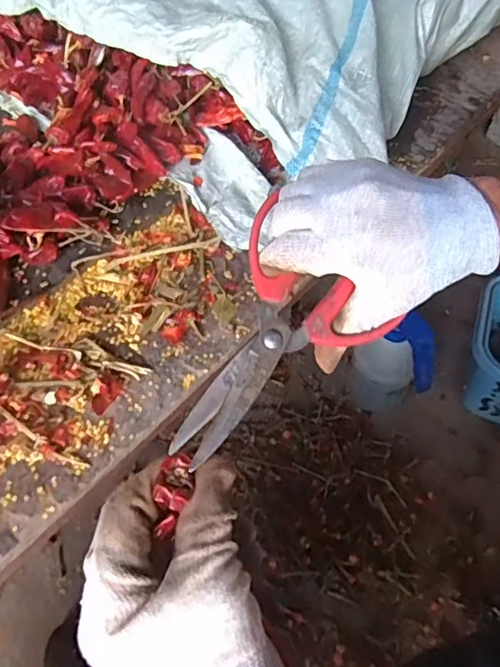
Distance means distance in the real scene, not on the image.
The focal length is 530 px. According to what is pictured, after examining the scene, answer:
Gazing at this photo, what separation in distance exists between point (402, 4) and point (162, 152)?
1.373 feet

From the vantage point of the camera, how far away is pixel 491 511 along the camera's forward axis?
0.920 metres

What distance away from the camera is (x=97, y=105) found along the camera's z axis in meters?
0.629

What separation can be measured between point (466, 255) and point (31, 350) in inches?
15.97

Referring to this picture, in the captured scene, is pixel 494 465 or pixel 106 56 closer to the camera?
pixel 106 56

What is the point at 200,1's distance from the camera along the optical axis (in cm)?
66.3

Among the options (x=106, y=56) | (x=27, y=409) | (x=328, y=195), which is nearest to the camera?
(x=328, y=195)

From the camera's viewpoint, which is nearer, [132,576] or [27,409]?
[132,576]

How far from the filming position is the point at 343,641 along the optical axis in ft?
2.660

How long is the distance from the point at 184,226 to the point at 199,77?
0.217 m

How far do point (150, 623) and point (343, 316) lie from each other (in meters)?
0.166

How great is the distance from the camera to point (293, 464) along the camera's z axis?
93.0cm

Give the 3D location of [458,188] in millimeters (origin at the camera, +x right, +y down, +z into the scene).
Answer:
(120, -85, 295)

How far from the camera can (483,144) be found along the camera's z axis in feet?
4.960

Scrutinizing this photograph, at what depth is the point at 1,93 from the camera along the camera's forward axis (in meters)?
0.707

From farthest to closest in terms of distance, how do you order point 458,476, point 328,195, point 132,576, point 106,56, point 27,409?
1. point 458,476
2. point 106,56
3. point 27,409
4. point 328,195
5. point 132,576

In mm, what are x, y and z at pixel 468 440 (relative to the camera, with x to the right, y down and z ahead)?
(382, 174, 988)

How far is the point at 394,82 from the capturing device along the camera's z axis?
0.688 metres

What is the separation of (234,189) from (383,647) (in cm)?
63.8

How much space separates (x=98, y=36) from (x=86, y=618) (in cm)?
68.0

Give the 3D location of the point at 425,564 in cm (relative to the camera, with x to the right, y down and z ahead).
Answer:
(25.6, 32.0, 86.2)

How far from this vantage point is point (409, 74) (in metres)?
0.679

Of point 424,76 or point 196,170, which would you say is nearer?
point 196,170
